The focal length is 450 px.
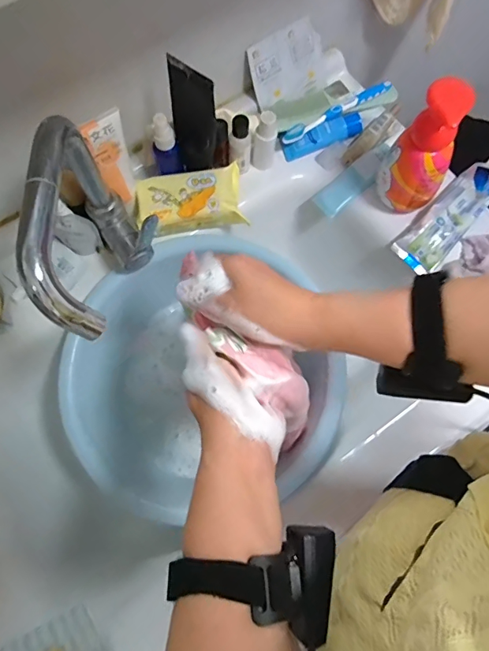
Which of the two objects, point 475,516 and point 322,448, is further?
point 322,448

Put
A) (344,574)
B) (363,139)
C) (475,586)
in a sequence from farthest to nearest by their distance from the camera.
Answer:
(363,139), (344,574), (475,586)

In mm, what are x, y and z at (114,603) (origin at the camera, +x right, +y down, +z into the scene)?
(-134, 287, 460)

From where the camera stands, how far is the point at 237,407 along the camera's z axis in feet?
1.02

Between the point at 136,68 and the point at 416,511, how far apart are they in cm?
58.3

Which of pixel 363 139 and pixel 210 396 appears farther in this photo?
pixel 363 139

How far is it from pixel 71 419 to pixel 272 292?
0.29 m

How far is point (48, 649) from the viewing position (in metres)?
0.39

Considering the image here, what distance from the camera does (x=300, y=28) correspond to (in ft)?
1.83

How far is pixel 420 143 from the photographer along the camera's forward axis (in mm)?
475

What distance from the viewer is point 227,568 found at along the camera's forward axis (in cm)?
26.5

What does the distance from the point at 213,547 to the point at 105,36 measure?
22.61 inches

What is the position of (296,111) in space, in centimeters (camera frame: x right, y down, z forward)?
(6.9, -28.5, 59.3)

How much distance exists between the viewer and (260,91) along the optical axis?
575mm

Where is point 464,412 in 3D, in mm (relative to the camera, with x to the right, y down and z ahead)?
(237, 94, 481)

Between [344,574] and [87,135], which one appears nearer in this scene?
[344,574]

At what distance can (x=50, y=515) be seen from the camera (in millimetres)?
497

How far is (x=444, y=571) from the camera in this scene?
0.773ft

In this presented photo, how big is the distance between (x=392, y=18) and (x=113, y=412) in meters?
0.64

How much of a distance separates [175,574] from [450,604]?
154 mm

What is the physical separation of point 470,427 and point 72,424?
0.43 meters

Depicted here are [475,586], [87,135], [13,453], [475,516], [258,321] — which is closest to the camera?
[475,586]

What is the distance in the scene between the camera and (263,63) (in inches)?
22.09
